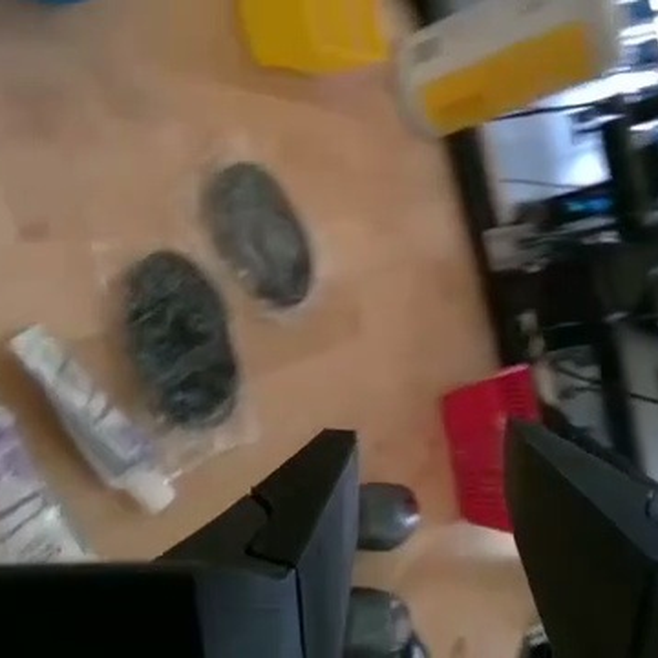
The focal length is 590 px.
> For the discs at (176, 337), what's the left/right correction for the gripper? Answer in a sentence.
The lateral move that lines the hand up with the discs at (176, 337) is 11.5 cm to the left.
> What's the approach distance from the fingertips to the discs at (176, 337)? Answer in a sentence.
Depth-wise, along the approach, the discs at (176, 337) lie in front of the fingers by 19.8 cm.
